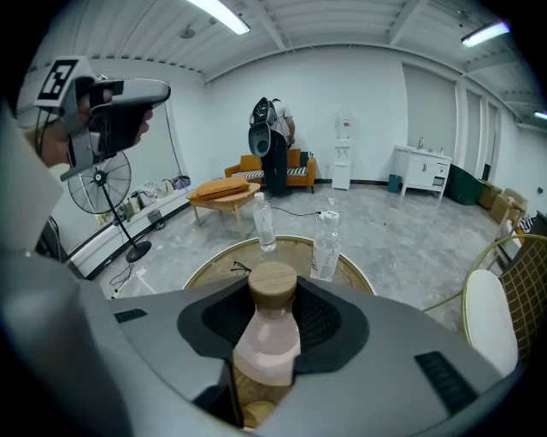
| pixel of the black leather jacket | no black leather jacket in this image |
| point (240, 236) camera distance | 1.32 m |
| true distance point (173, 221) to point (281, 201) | 1.86 m |
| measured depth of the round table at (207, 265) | 0.45 m |
